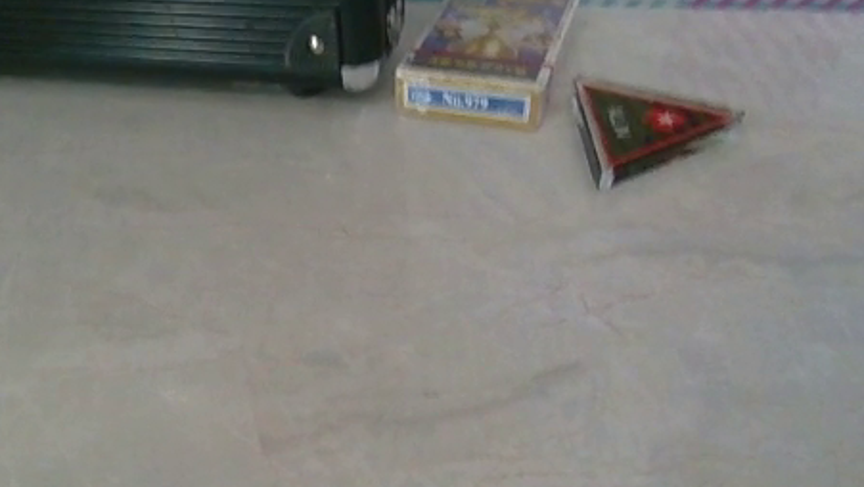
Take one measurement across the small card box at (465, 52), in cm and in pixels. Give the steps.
Physical size ≈ 5.9 cm
Endpoints: (416, 46), (555, 64)
Apparent size = √((555 - 416)² + (64 - 46)²) = 140 px
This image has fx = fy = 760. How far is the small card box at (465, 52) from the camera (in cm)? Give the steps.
Distance from the camera = focal length · physical size / apparent size = 760 · 5.9 / 140 = 32.0 cm
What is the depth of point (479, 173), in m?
0.287
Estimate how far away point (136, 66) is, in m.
0.336
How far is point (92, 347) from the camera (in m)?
0.238
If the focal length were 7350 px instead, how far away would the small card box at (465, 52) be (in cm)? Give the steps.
Distance from the camera = focal length · physical size / apparent size = 7350 · 5.9 / 140 = 309.8 cm
